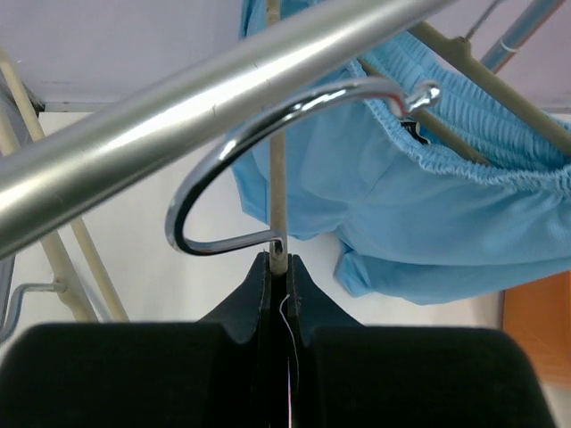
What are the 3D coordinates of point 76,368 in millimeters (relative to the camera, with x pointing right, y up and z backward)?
(-19, -14, -32)

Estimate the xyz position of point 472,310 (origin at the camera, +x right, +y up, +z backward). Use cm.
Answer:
(32.1, -16.2, -59.7)

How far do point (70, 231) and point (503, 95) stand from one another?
592 millimetres

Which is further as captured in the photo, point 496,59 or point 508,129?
point 496,59

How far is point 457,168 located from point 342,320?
8.43 inches

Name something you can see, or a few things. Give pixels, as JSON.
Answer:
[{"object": "bare hanger", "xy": [172, 230]}]

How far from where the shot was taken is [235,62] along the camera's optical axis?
91 mm

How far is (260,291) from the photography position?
98mm

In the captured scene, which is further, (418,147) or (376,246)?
(376,246)

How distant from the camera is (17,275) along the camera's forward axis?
0.52 metres

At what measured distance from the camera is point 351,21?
0.10 meters

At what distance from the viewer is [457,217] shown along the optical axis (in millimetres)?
309

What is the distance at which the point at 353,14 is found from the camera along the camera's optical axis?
4.07 inches

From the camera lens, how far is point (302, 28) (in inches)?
3.88

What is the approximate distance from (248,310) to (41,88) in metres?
0.71

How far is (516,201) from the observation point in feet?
0.83

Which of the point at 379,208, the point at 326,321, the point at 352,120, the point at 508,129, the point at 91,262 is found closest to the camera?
the point at 326,321

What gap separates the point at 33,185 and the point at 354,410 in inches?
3.17
